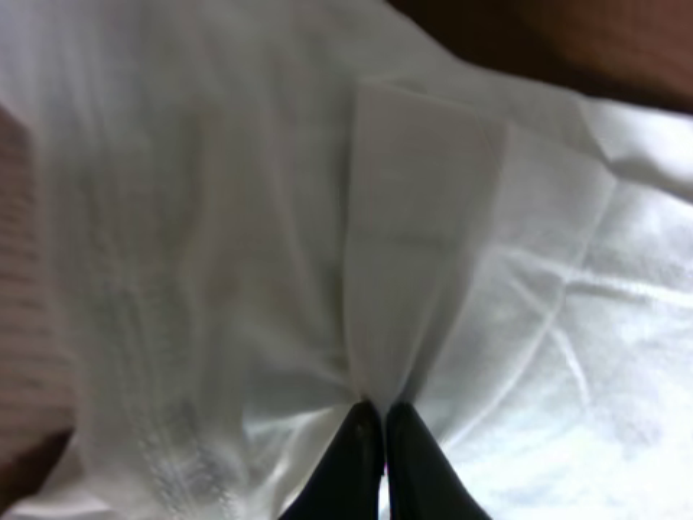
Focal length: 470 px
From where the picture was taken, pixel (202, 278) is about 3.8 in away.
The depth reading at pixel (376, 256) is 3.9 in.
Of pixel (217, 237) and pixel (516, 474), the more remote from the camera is pixel (516, 474).
